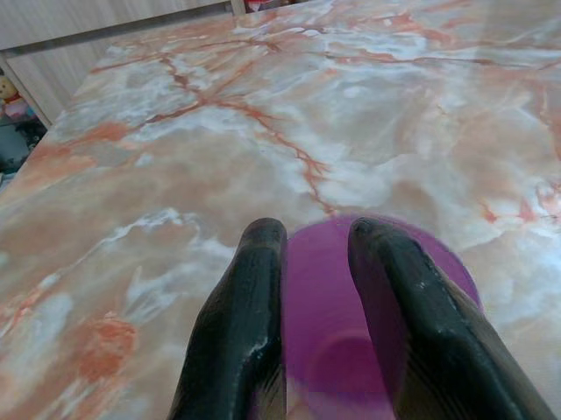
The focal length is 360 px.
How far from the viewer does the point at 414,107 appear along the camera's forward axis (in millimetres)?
351

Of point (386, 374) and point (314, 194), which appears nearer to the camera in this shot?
point (386, 374)

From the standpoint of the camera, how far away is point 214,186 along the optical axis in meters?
0.312

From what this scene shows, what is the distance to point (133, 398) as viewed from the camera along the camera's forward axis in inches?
7.59

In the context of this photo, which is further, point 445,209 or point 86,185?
point 86,185

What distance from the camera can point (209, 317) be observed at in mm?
64

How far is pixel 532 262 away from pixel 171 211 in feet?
0.846

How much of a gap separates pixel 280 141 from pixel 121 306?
0.200m

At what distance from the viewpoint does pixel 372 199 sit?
10.61 inches

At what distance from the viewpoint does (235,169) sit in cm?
32.5

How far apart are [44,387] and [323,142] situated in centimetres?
27.3

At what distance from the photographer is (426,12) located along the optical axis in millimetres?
534

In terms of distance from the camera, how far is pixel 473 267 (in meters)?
0.215

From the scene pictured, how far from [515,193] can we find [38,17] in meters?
0.983

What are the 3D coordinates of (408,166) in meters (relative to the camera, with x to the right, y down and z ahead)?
(0.104, -0.032, 0.290)

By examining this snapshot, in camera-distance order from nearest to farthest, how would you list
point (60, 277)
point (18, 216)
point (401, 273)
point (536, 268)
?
point (401, 273), point (536, 268), point (60, 277), point (18, 216)

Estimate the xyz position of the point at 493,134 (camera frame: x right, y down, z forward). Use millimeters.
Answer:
(181, -61, 302)
